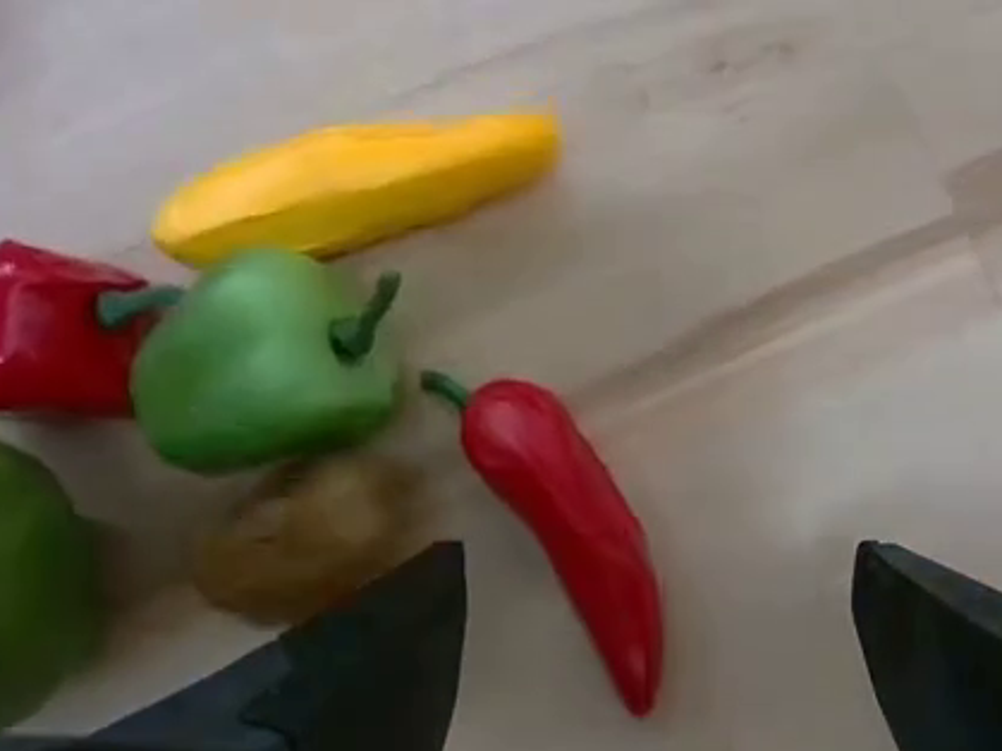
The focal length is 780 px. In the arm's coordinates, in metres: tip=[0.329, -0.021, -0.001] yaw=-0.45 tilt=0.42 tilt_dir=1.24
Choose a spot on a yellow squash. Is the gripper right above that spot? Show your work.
Yellow squash: at (316, 194)
Going straight down, the gripper lands at: (663, 568)
Gap right in the image: about -0.050 m
Gap up in the image: about 0.055 m
Image right, in the arm's axes = (cos(yaw), sin(yaw)) = (cos(-0.45), sin(-0.45)) = (0.900, -0.435)
Image up, in the arm's axes = (-sin(yaw), cos(yaw)) = (0.435, 0.900)
Move = gap right * image right + gap up * image up = -0.050 * (0.900, -0.435) + 0.055 * (0.435, 0.900) = (-0.021, 0.071) m
Target = tip + move = (0.329, -0.021) + (-0.021, 0.071) = (0.308, 0.050) m
Distance to move = sqrt((-0.021)^2 + 0.071^2) = 0.074 m
Lined up (within 0.02 m)? 0.074 >= 0.02, so no
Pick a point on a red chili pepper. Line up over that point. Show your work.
Red chili pepper: at (534, 462)
Going straight down, the gripper lands at: (663, 568)
Gap right in the image: about -0.018 m
Gap up in the image: about 0.016 m
Image right, in the arm's axes = (cos(yaw), sin(yaw)) = (cos(-0.45), sin(-0.45)) = (0.900, -0.435)
Image up, in the arm's axes = (-sin(yaw), cos(yaw)) = (0.435, 0.900)
Move = gap right * image right + gap up * image up = -0.018 * (0.900, -0.435) + 0.016 * (0.435, 0.900) = (-0.009, 0.022) m
Target = tip + move = (0.329, -0.021) + (-0.009, 0.022) = (0.320, 0.001) m
Distance to move = sqrt((-0.009)^2 + 0.022^2) = 0.024 m
Lined up to begin with (within 0.02 m)? 0.024 >= 0.02, so no
